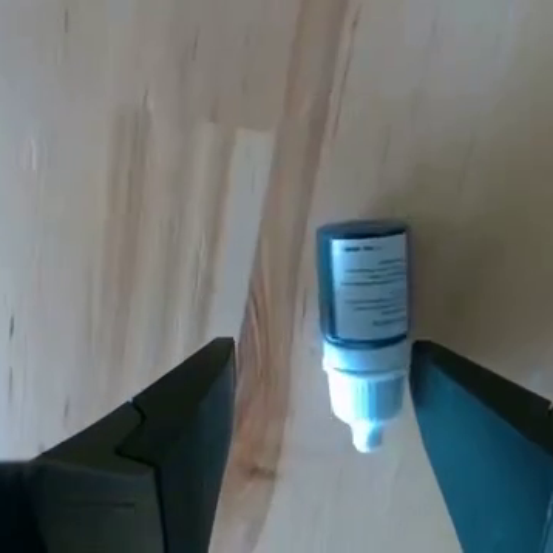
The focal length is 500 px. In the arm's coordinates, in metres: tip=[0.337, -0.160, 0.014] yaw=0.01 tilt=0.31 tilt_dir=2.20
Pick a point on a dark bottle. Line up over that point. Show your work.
Dark bottle: pixel (363, 298)
Where the gripper would land: (332, 366)
Error right in the picture ~ 0.006 m
Error up in the picture ~ 0.015 m
Picture right, in the arm's axes = (cos(yaw), sin(yaw)) = (cos(0.01), sin(0.01)) = (1.000, 0.010)
Picture up, in the arm's axes = (-sin(yaw), cos(yaw)) = (-0.010, 1.000)
Move = error right * picture right + error up * picture up = 0.006 * (1.000, 0.010) + 0.015 * (-0.010, 1.000) = (0.006, 0.015) m
New position = tip + move = (0.337, -0.160) + (0.006, 0.015) = (0.343, -0.145) m
Length of the move = sqrt(0.006**2 + 0.015**2) = 0.016 m
Lined up before moving (within 0.02 m)? 0.016 < 0.02, so yes
